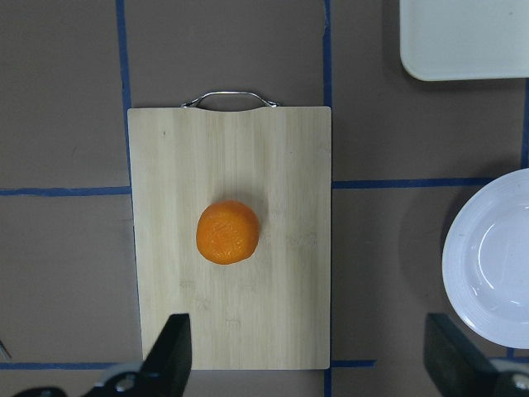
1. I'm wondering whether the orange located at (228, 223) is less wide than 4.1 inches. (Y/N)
Y
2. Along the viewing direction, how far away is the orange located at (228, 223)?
around 15.6 inches
